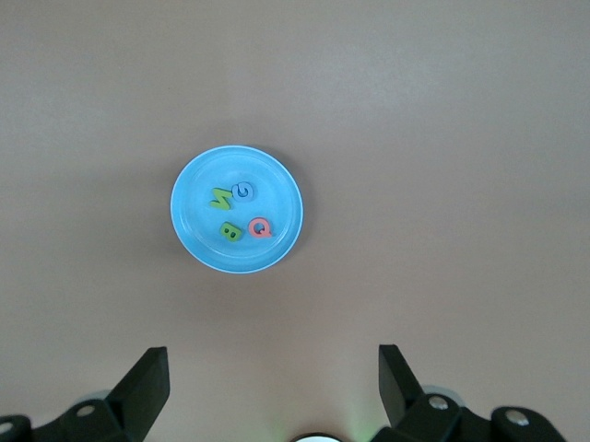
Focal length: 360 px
Determine the distance from the plate near 186,231 to point 519,324. Report lengths in centimeters. No need to be exact. Number only.
Answer: 58
Work out how far the plate near 186,231 is from the camera's viewpoint. Report lengths in centimeters. No need to be exact. Number only.
Answer: 55
Distance between point 480,293 and point 371,348 please
Report lengths in centimeters. No need to be exact. Number only.
Answer: 21
Distance from camera to point 336,349: does it exceed 100 centimetres? Answer yes or no.
Answer: No
Point 356,315 is less than 80 centimetres from camera, true? Answer yes or no.
Answer: Yes
